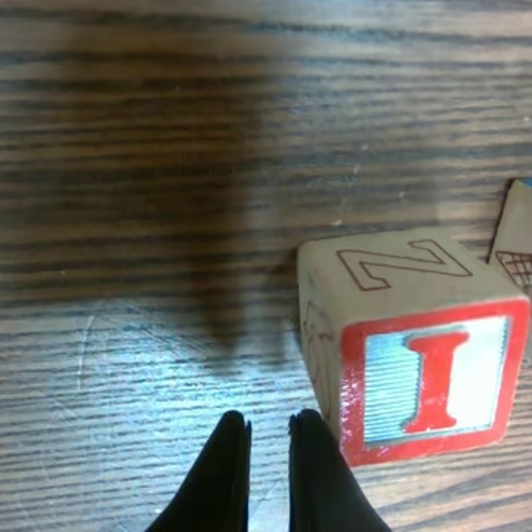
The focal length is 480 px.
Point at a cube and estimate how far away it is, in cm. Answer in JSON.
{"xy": [417, 318], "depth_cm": 7.1}
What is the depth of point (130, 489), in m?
0.117
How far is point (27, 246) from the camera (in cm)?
8.8
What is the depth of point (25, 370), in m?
0.099
